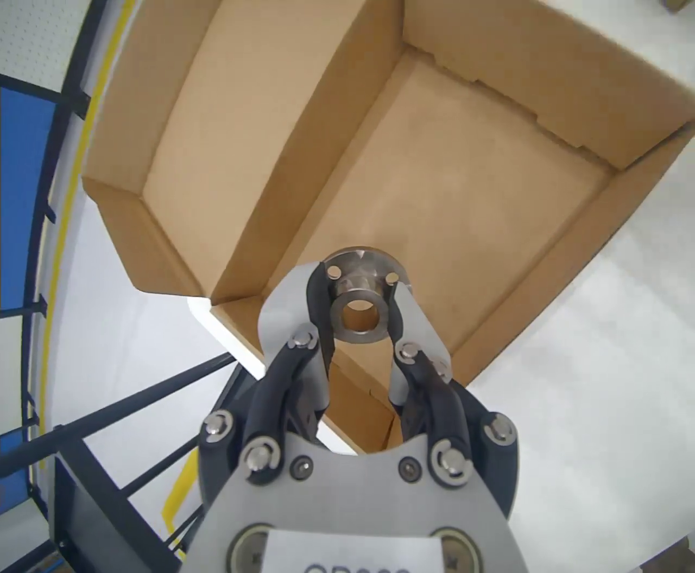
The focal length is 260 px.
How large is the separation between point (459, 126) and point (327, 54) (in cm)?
11.8

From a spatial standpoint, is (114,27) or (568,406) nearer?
(568,406)

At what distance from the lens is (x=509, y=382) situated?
0.226m

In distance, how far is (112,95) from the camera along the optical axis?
0.803 ft

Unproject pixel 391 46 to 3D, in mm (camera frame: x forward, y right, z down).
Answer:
(204, 42, -199)

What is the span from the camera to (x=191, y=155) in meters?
0.255

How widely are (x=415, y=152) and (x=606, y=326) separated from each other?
0.213 m

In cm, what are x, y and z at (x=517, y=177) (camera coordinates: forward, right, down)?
(20.3, 14.3, -9.0)

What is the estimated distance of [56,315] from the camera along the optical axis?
1443 mm

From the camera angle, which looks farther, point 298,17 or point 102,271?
point 102,271

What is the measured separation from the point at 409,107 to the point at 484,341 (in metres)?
0.207

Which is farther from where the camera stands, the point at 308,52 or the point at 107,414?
the point at 107,414

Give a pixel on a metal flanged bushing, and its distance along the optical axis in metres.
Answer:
[357,296], 0.128 metres

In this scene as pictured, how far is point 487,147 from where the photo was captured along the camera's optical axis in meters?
0.207

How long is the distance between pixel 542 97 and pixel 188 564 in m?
0.307

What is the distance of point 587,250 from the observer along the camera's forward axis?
152 mm

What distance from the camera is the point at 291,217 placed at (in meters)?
0.251

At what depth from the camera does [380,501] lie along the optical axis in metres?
0.056
